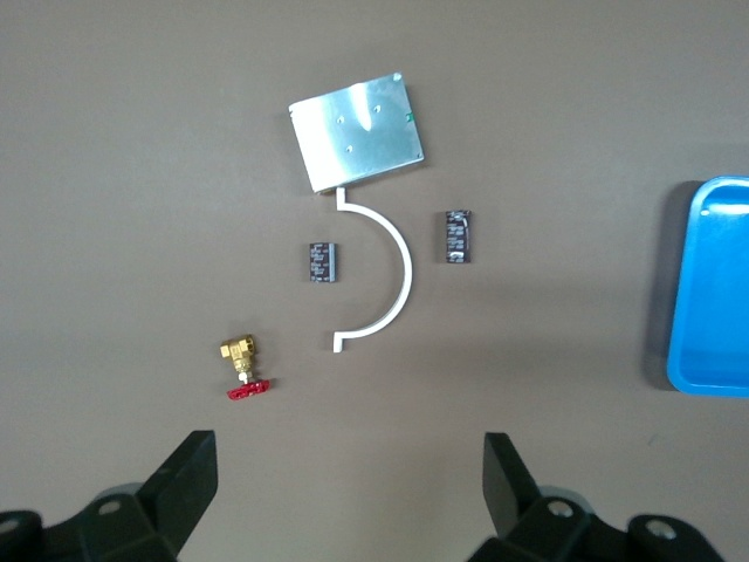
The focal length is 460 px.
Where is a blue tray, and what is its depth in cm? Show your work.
Pixel: (708, 354)
Opposite edges: (708, 182), (708, 393)
Apparent span = 393 - 182 = 211 px
Actual span: about 25.6 cm
Distance from the camera = focal length * actual span / apparent span = 460 * 25.6 / 211 = 55.8 cm
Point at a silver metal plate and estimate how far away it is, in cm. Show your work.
Pixel: (357, 134)
Opposite edges: (300, 149), (412, 115)
Apparent span = sqrt((412 - 300)^2 + (149 - 115)^2) = 117 px
Actual span: about 13.0 cm
Distance from the camera = focal length * actual span / apparent span = 460 * 13.0 / 117 = 51.1 cm
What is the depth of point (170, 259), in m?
0.56
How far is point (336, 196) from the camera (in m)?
0.55
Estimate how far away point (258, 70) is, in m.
0.53
